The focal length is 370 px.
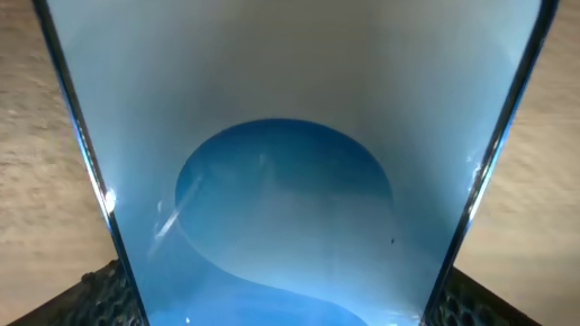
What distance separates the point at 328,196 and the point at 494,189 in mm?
68

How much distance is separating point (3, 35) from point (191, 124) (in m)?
0.059

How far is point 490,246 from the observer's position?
12.9 cm

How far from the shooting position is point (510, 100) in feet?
0.205

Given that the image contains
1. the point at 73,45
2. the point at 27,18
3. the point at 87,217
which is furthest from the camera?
the point at 87,217

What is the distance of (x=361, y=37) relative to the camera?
0.058 metres

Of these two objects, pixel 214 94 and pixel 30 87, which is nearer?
pixel 214 94

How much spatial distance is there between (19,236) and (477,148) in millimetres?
147

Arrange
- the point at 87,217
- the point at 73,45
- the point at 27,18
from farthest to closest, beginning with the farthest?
the point at 87,217 → the point at 27,18 → the point at 73,45

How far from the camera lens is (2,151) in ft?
0.352

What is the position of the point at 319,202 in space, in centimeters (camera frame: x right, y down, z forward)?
(0.6, 0.8, 7.5)

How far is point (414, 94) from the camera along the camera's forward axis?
63 millimetres

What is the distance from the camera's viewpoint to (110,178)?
7.3cm

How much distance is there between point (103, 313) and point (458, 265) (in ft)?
0.386

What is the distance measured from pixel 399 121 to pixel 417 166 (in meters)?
0.011

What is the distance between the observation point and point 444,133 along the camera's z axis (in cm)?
6.6

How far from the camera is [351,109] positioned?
2.55 inches

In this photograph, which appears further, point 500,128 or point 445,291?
point 445,291

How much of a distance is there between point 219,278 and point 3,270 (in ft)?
0.360

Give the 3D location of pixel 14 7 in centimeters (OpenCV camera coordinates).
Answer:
(-6.3, -3.6, 8.2)

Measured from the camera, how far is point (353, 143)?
6.8 cm

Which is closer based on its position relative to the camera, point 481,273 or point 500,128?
point 500,128

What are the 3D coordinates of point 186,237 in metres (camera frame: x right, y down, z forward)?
(-0.023, 0.016, 0.081)
